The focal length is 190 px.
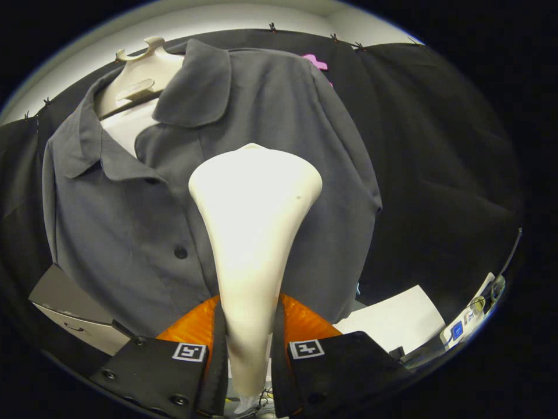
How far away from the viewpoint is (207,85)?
0.489ft

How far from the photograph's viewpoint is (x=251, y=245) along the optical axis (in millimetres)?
104

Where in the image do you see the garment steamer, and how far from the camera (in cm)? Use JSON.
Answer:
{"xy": [252, 233], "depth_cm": 10.5}

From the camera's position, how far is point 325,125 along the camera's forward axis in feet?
0.652

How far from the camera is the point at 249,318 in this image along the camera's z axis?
0.095 metres

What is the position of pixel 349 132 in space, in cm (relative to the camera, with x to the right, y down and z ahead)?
(9.4, -11.1, 20.8)

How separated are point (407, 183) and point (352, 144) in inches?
38.50

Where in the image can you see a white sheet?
(394, 320)

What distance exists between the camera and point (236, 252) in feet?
0.339

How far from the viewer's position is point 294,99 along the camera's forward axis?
0.186 m

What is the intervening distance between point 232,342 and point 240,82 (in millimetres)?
281

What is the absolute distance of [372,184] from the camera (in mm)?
224

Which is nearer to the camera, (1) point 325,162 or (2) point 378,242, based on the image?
(1) point 325,162

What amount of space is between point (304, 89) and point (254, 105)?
3.01 inches

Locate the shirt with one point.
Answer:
(133, 233)

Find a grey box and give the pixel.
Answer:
(69, 302)

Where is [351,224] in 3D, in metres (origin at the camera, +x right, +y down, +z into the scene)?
(0.092, 0.021, 0.223)

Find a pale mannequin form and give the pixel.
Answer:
[136,78]

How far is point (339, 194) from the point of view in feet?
0.712

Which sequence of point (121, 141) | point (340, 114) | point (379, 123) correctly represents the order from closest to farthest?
point (121, 141) → point (340, 114) → point (379, 123)

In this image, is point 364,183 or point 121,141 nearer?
point 121,141

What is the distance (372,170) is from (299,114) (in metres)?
0.123
